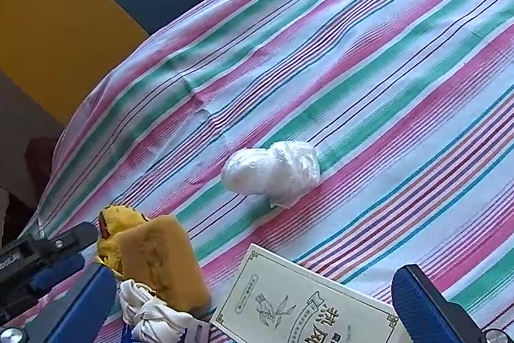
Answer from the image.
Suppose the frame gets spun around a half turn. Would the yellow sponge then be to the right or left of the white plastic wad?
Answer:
right
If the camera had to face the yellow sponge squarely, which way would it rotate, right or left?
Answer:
left
